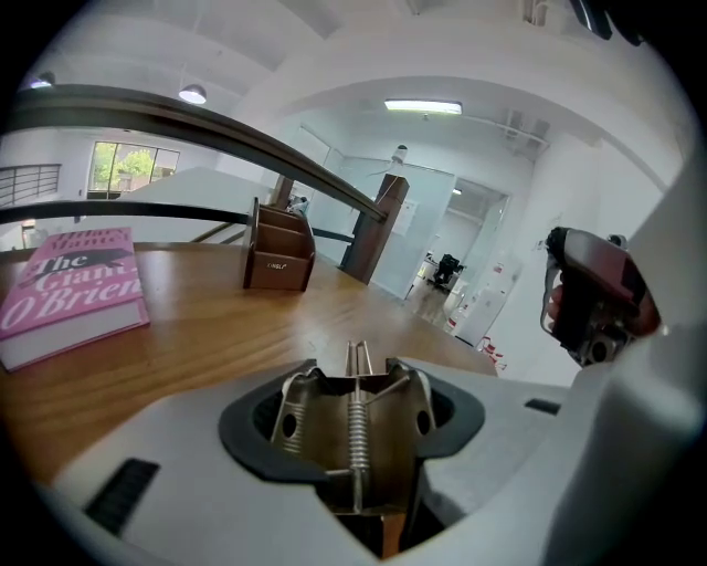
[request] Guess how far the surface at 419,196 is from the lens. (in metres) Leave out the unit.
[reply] 2.832
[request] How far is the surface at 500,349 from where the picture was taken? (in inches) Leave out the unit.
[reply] 48.1
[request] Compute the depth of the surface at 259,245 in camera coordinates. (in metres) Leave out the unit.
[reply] 0.243
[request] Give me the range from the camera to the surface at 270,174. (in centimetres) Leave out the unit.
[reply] 243.4
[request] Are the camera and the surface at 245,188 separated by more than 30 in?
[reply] Yes.
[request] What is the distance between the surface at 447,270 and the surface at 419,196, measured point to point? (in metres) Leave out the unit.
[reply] 3.102
